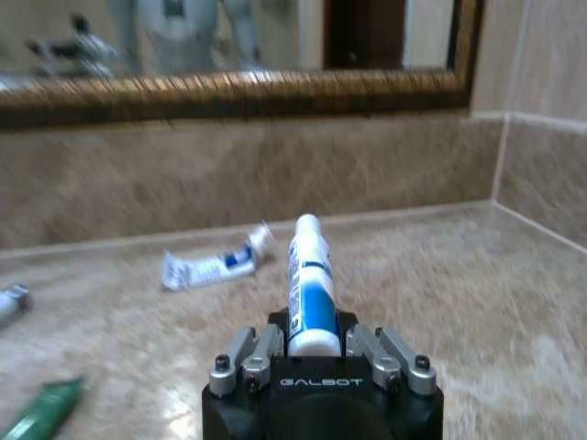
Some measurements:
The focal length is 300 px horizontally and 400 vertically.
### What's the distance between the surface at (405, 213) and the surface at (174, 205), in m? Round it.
0.39 m.

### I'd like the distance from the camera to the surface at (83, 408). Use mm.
233 mm.

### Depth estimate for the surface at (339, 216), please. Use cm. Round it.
51 cm.

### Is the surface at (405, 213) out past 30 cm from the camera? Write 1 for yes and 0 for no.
1

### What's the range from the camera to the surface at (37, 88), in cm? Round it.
38 cm.

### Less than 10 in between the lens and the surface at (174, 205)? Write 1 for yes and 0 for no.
0

